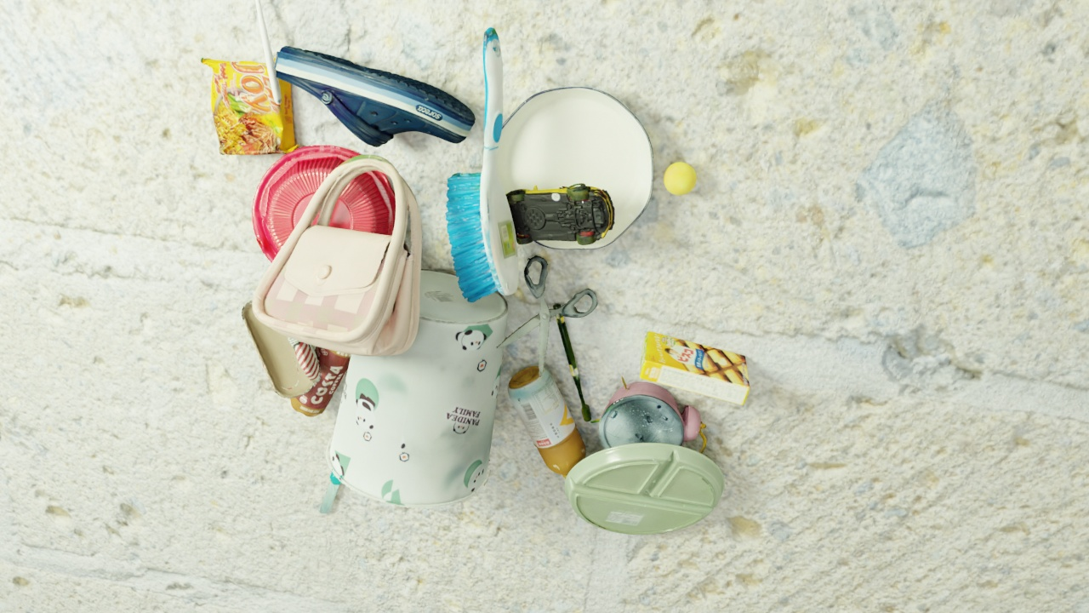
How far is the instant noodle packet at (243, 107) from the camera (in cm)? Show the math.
Opposite edges: (245, 61), (245, 155)
Physical size across the line of sight ≈ 12.2 cm
Size in the image = 155 − 61 = 94 px
Focal length ≈ 780 px
Distance = focal length × physical size / size in the image = 780 × 12.2 / 94 = 101.2 cm
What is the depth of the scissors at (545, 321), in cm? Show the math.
Opposite edges: (594, 291), (537, 373)
Physical size across the line of sight ≈ 12.9 cm
Size in the image = √((594 − 537)² + (373 − 291)²) = 100 px
Distance = focal length × physical size / size in the image = 780 × 12.9 / 100 = 100.6 cm
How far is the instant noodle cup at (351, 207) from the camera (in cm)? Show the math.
Opposite edges: (253, 203), (394, 203)
Physical size across the line of sight ≈ 18.3 cm
Size in the image = 394 − 253 = 141 px
Distance = focal length × physical size / size in the image = 780 × 18.3 / 141 = 101.2 cm
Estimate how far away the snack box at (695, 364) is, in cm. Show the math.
Opposite edges: (642, 355), (749, 383)
Physical size across the line of sight ≈ 14.7 cm
Size in the image = √((749 − 642)² + (383 − 355)²) = 111 px
Distance = focal length × physical size / size in the image = 780 × 14.7 / 111 = 103.3 cm
